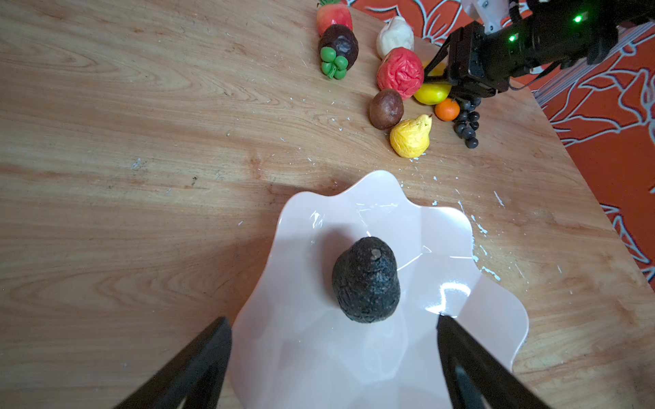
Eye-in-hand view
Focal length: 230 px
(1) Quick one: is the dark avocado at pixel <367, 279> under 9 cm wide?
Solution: yes
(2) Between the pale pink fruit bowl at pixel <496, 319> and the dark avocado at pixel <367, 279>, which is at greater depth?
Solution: pale pink fruit bowl
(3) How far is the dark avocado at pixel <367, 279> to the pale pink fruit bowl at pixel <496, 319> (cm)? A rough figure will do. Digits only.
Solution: 15
